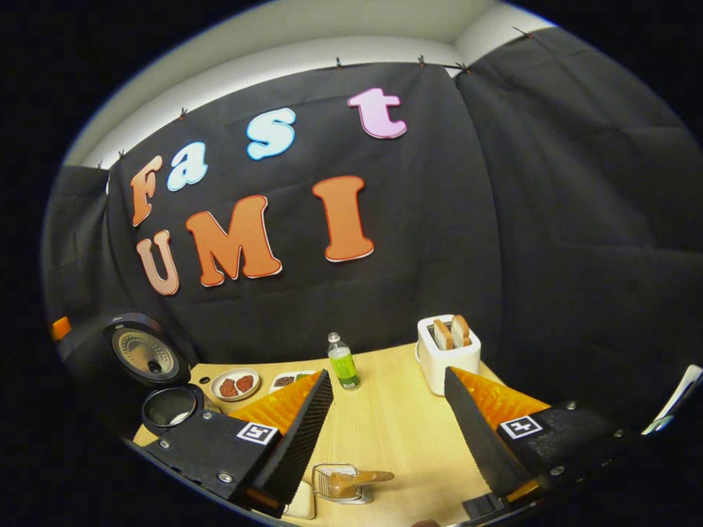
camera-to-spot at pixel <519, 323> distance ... 670 mm
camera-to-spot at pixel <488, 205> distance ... 693 mm
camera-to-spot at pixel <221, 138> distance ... 672 mm
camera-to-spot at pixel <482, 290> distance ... 749 mm
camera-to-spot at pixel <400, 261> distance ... 741 mm
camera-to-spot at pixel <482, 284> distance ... 745 mm
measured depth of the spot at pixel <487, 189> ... 685 mm
